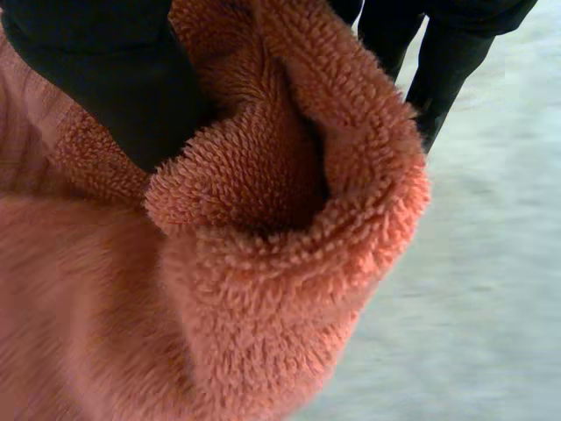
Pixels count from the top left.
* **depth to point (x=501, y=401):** 44.2 centimeters.
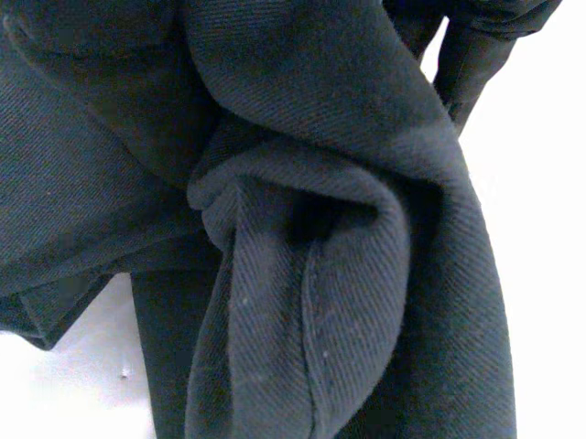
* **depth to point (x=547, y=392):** 28.2 centimeters.
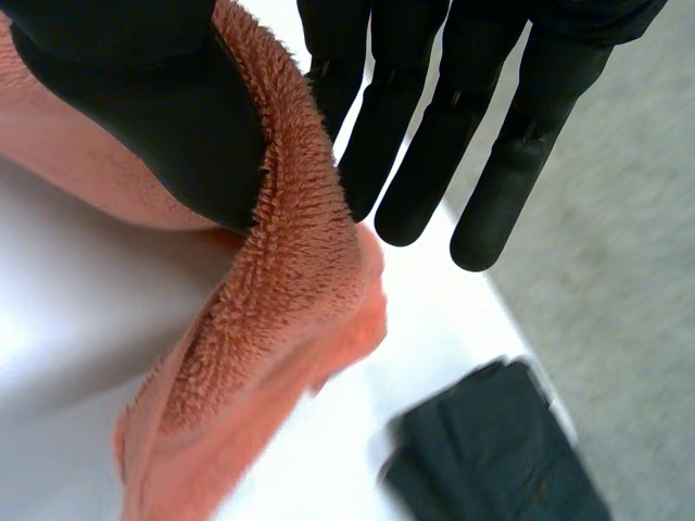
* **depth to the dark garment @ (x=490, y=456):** 38.7 centimeters.
